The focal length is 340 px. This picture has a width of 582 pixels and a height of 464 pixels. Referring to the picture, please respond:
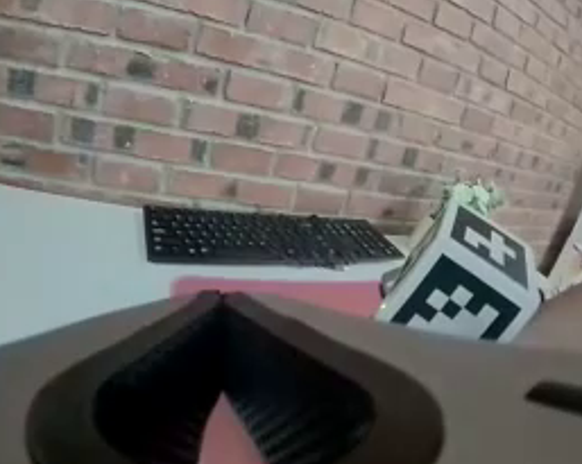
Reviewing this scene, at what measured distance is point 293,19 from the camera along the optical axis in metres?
0.47

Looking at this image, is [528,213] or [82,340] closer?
[82,340]

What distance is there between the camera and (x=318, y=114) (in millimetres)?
578

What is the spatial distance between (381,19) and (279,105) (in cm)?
24.9

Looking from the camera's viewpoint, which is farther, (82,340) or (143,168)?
(143,168)

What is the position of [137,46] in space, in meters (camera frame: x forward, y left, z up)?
(0.399, 0.217, 0.259)

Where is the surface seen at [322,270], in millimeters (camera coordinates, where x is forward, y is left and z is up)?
(546, -49, -60)

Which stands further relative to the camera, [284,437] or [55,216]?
[55,216]

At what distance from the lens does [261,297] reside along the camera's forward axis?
110mm

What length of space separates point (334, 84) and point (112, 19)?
383 mm

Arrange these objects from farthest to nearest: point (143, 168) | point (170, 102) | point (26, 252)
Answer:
1. point (143, 168)
2. point (170, 102)
3. point (26, 252)

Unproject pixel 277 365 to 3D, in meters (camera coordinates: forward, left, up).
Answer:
(0.093, 0.003, -0.035)

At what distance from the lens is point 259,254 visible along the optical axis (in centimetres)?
49.4

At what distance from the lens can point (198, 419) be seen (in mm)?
107

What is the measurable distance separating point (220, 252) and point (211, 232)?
49 millimetres

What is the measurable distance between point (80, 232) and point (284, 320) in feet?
1.38

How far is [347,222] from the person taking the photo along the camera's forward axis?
2.210ft

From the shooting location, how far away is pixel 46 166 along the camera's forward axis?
435 mm

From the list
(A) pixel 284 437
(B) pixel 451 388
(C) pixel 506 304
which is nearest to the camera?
(B) pixel 451 388

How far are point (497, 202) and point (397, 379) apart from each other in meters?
0.73

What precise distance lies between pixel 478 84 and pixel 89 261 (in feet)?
2.76

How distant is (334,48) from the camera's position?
20.62 inches

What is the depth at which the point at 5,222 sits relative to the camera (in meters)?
0.36
